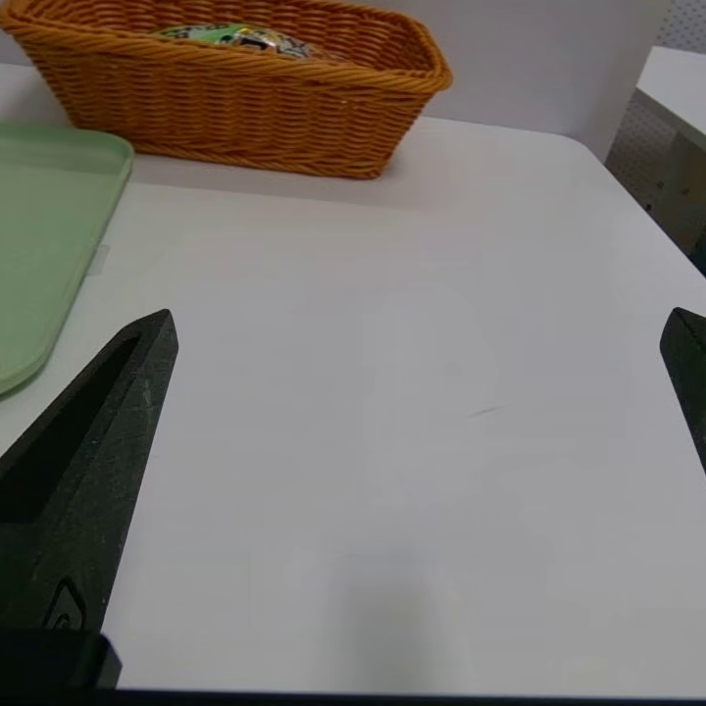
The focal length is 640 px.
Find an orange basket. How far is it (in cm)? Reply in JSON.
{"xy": [215, 104], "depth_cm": 42.7}
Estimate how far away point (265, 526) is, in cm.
23.8
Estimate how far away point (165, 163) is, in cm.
45.5
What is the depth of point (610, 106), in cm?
63.6
